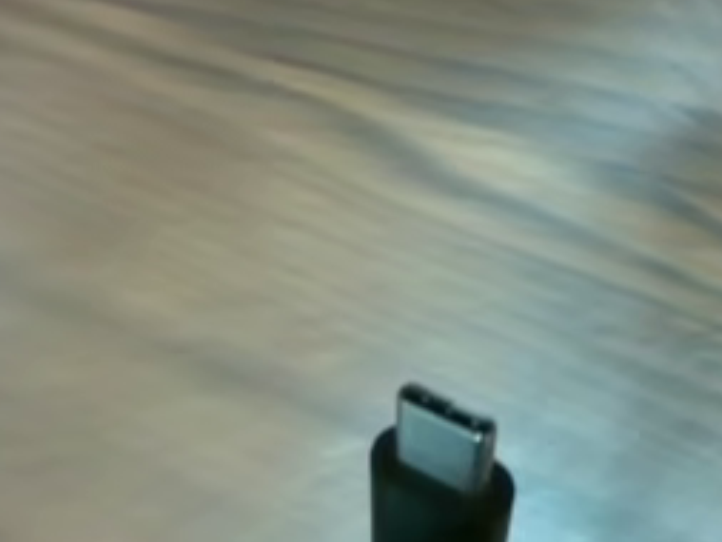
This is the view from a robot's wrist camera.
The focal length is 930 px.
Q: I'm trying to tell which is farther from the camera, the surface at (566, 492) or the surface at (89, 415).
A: surface at (89, 415)
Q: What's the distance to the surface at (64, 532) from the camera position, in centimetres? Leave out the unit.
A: 28.4
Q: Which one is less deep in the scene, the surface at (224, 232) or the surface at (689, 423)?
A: surface at (689, 423)
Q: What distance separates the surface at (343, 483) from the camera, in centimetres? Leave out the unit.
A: 23.7
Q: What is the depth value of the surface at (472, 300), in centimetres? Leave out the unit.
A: 21.0
